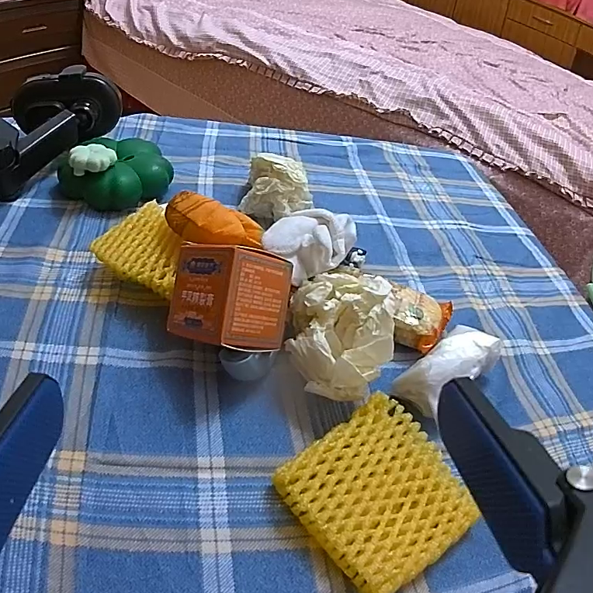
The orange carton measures 2.4 in across.
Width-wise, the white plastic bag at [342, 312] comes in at 2.0 in.
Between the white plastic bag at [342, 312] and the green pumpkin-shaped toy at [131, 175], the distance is 8.1 in.
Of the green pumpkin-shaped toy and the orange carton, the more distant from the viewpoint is the green pumpkin-shaped toy.
